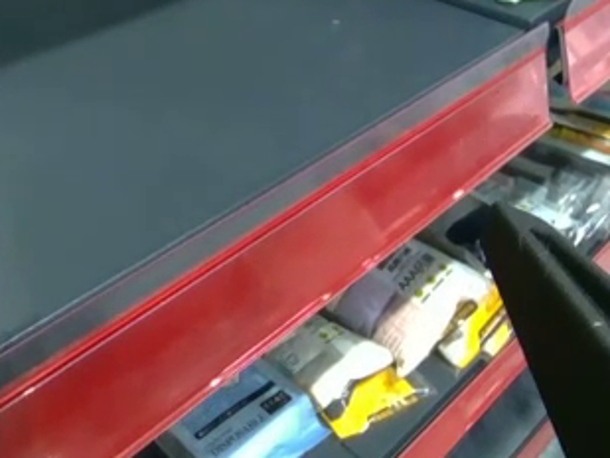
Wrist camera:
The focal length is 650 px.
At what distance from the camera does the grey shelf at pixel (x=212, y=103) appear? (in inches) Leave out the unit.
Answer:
10.2
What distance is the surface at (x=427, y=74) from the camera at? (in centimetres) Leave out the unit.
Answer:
28.8
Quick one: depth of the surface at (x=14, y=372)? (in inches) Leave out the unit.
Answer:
6.2
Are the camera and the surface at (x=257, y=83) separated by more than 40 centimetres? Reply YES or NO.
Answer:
NO
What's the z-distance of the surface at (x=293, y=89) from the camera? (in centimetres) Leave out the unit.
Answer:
27.0
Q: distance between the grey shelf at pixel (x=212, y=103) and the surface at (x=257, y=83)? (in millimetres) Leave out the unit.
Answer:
25
